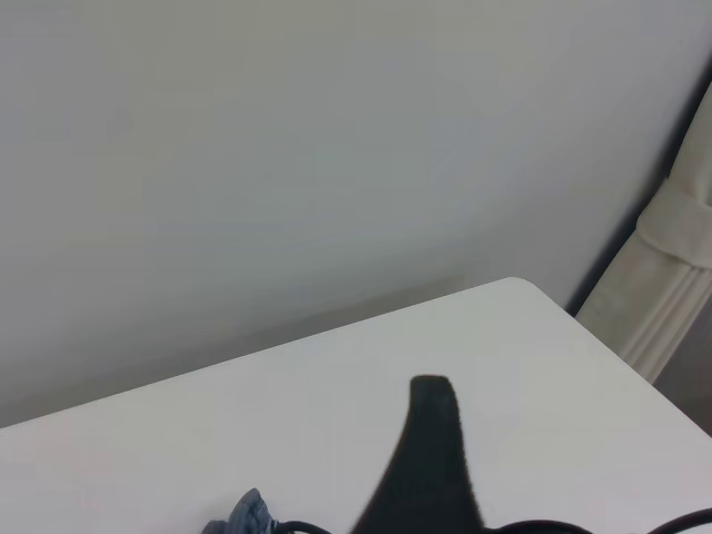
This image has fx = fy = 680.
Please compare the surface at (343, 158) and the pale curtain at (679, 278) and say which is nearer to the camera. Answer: the surface at (343, 158)
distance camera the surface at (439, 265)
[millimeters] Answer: around 908 mm
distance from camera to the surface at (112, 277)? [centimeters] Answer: around 59.5 cm
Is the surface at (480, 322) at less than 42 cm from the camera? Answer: no
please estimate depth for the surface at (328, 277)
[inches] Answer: around 30.6 in
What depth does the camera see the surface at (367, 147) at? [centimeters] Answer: around 67.8 cm
